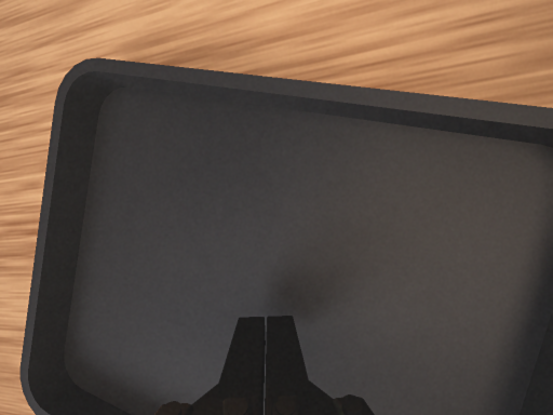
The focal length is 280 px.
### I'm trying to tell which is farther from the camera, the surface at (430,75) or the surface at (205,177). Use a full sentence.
Between the surface at (430,75) and the surface at (205,177), the one lying at greater depth is the surface at (205,177).

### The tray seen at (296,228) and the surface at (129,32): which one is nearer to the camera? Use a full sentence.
Of the tray seen at (296,228) and the surface at (129,32), the shallower in depth is the tray seen at (296,228).

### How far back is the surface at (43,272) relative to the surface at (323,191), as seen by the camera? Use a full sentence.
The extra depth of the surface at (43,272) over the surface at (323,191) is 20 mm.

